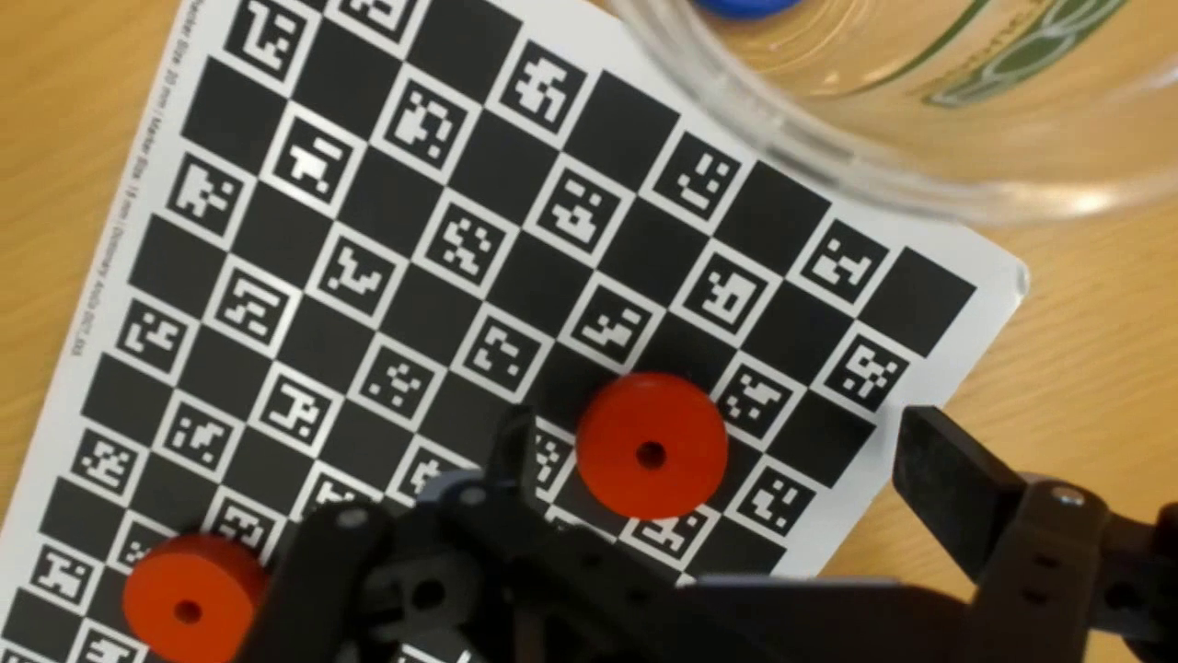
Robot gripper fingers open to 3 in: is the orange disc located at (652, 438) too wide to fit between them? No
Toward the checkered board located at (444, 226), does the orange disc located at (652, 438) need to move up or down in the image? up
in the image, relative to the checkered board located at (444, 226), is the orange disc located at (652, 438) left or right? right
